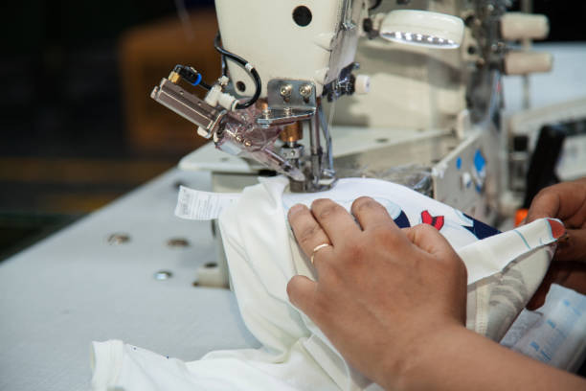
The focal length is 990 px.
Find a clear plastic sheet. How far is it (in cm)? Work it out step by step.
Pixel: (396, 175)
Edge pixels: (336, 168), (432, 181)
Size in the image = √((432 - 336)² + (181 - 168)²) = 97 px
True size ≈ 7.2 cm
Depth = focal length · true size / size in the image = 990 · 7.2 / 97 = 73.5 cm
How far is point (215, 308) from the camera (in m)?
0.752
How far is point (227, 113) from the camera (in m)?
0.661
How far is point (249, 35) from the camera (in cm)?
67.7
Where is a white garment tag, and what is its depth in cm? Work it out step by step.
Pixel: (202, 203)
Edge pixels: (175, 207), (239, 197)
Size in the image = √((239 - 175)² + (207 - 197)²) = 65 px
True size ≈ 4.6 cm
Depth = focal length · true size / size in the image = 990 · 4.6 / 65 = 70.1 cm
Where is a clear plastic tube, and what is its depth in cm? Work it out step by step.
Pixel: (254, 142)
Edge pixels: (225, 122), (304, 179)
Size in the image = √((304 - 225)² + (179 - 122)²) = 97 px
True size ≈ 6.7 cm
Depth = focal length · true size / size in the image = 990 · 6.7 / 97 = 68.4 cm
